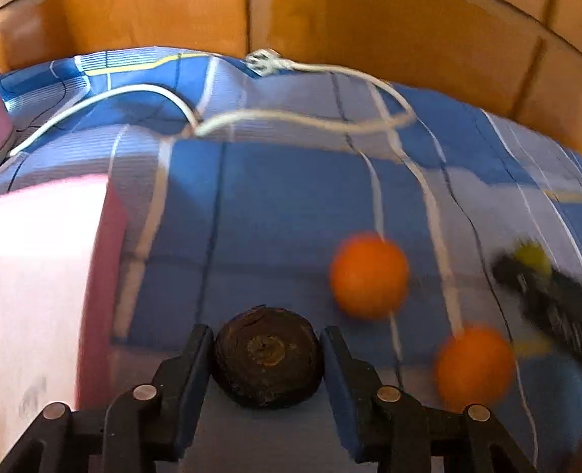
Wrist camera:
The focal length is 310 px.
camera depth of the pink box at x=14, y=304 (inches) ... 4.6
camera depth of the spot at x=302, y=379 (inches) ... 3.8
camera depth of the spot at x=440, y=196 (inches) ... 8.1
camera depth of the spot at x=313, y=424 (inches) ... 4.4
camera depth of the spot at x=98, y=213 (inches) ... 4.9
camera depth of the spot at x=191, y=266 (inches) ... 6.0
